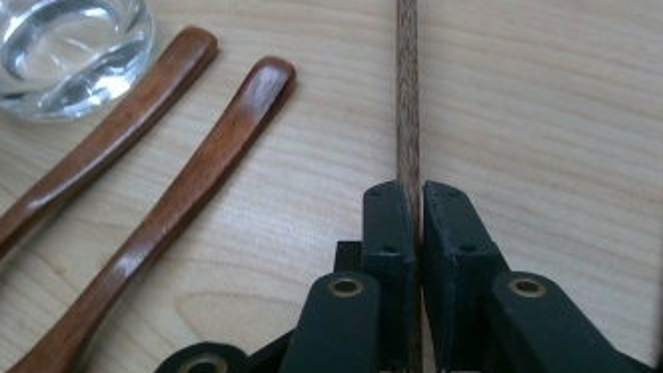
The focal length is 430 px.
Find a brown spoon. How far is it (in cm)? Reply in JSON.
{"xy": [188, 54], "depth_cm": 15.5}
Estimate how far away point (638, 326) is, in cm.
11.1
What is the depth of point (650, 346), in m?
0.109
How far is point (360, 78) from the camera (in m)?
0.154
